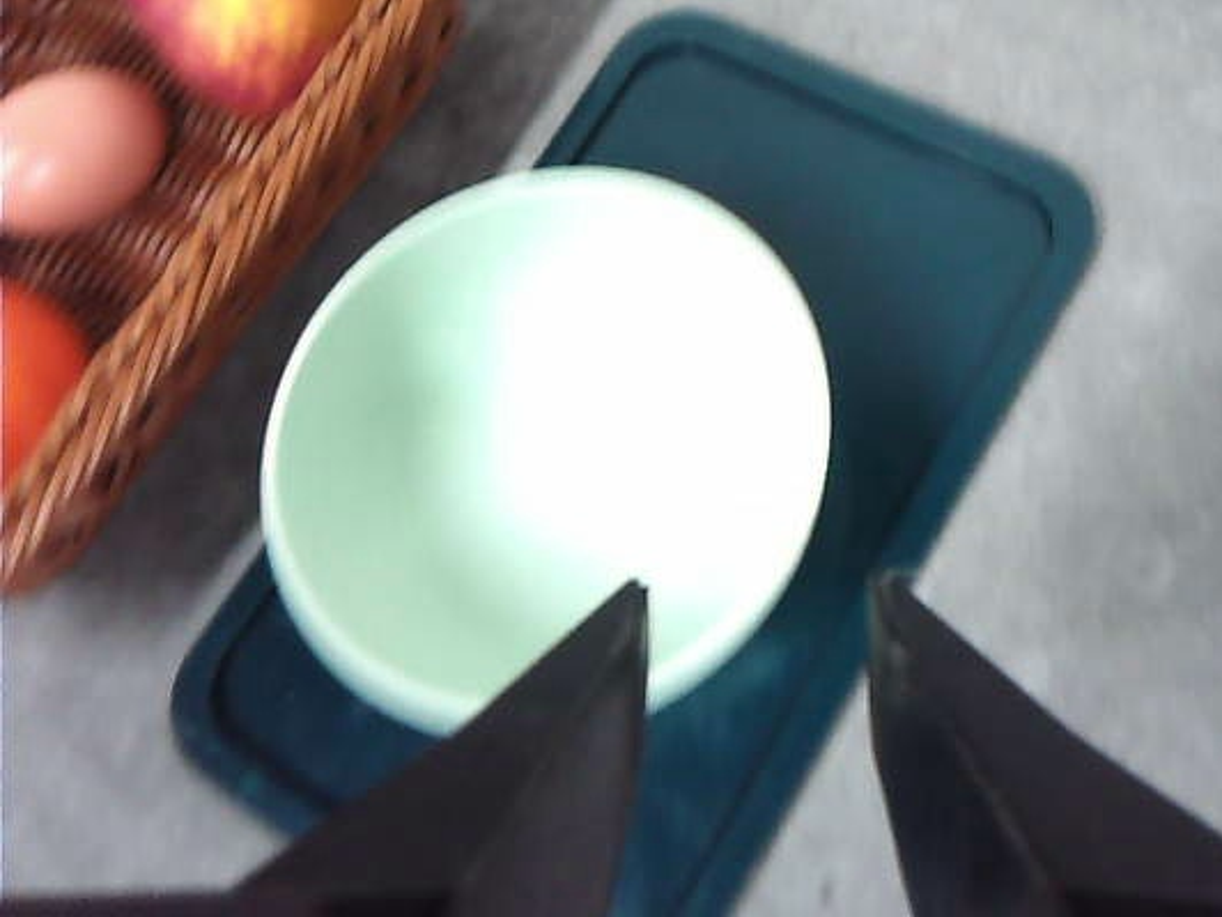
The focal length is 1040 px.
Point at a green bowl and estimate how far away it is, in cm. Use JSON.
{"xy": [554, 398], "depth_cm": 29.0}
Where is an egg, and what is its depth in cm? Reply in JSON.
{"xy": [83, 129], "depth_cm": 30.4}
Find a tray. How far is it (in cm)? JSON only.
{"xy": [931, 237], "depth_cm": 30.5}
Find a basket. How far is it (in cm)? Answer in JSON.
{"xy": [115, 272], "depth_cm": 32.8}
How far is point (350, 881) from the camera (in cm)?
6.8
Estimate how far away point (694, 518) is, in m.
0.276
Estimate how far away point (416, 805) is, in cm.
7.7
